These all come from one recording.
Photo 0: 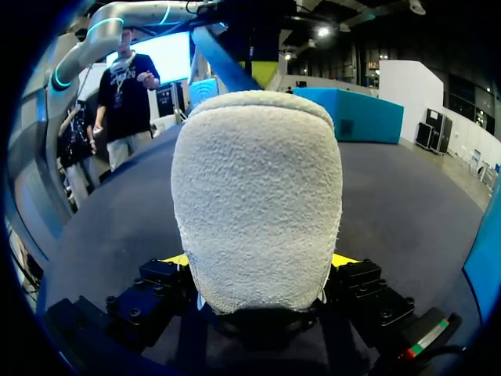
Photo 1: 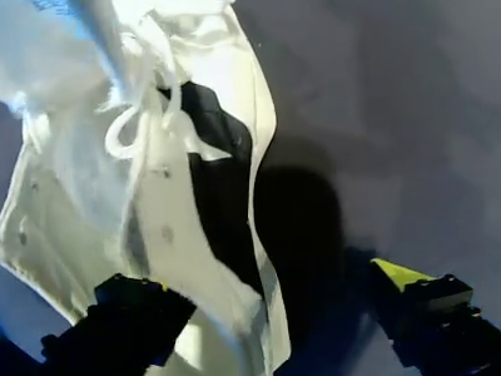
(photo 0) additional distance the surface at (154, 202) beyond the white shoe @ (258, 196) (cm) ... 15.7
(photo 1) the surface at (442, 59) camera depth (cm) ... 14.6
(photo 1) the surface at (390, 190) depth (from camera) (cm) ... 15.3
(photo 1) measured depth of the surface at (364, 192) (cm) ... 15.5
